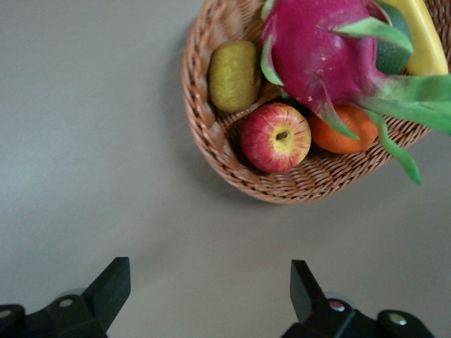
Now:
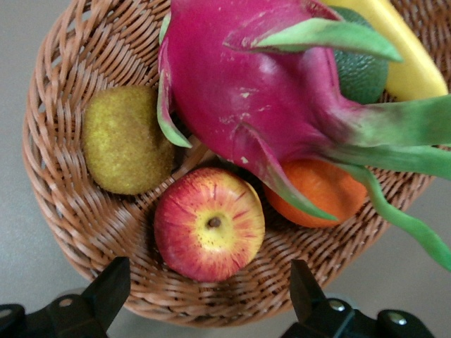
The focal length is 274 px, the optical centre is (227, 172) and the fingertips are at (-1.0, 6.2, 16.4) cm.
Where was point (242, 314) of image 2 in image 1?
[285, 196]
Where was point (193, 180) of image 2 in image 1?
[274, 107]
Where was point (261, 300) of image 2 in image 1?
[297, 191]
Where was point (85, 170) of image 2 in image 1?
[207, 91]
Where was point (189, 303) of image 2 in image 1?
[255, 182]
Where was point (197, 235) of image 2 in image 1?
[272, 141]
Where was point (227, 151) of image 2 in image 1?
[301, 92]
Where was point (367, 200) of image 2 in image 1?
[375, 144]
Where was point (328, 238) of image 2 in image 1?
[344, 164]
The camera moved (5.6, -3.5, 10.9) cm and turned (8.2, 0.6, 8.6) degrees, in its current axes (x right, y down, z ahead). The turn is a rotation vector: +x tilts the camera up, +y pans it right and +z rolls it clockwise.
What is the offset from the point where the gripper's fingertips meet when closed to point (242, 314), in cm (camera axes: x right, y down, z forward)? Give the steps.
In image 1: (285, 196)
Lens distortion: small
Corrected for the turn = (285, 196) rotated by (-8.2, -0.6, -8.6) degrees = (289, 227)
Shift in y = 227 - 314 = -87 px
Pixels from centre = 227 - 172 = 55 px
Depth = (focal length * move down - pixels from centre * move ahead) / shift = (274 * (-3.5) - 55 * 10.9) / (-87) = (-959 - 599.5) / (-87) = -1558.5 / (-87) = 17.9 cm
Right of the camera = (x - centre x) * depth / focal length = (242 - 227) * 17.9 / 274 = 1.0 cm
Down from the camera = (y - centre y) * depth / focal length = (314 - 172) * 17.9 / 274 = 9.3 cm
From the fingertips = (right, down, depth) - fingertips = (1.0, 9.3, 17.9) - (-1.0, 6.2, 16.4) = (2.0, 3.1, 1.5) cm
Is that point where the fingertips would close? no
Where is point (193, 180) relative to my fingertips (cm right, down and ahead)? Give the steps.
In image 1: (274, 107)
Lens distortion: small
Corrected for the turn = (274, 107) rotated by (-8.2, -0.6, -8.6) degrees = (263, 141)
Shift in x = 263 - 193 = 70 px
Pixels from centre = 263 - 227 = 36 px
Depth = (focal length * move right - pixels from centre * move ahead) / shift = (274 * 5.6 - 36 * 10.9) / 70 = (1534.4 - 392.4) / 70 = 1142 / 70 = 16.3 cm
Right of the camera = (x - centre x) * depth / focal length = (193 - 227) * 16.3 / 274 = -2.0 cm
Down from the camera = (y - centre y) * depth / focal length = (180 - 172) * 16.3 / 274 = 0.5 cm
From the fingertips = (right, down, depth) - fingertips = (-2.0, 0.5, 16.3) - (-1.0, 6.2, 16.4) = (-1.0, -5.7, -0.1) cm
Is that point where the fingertips would close? no
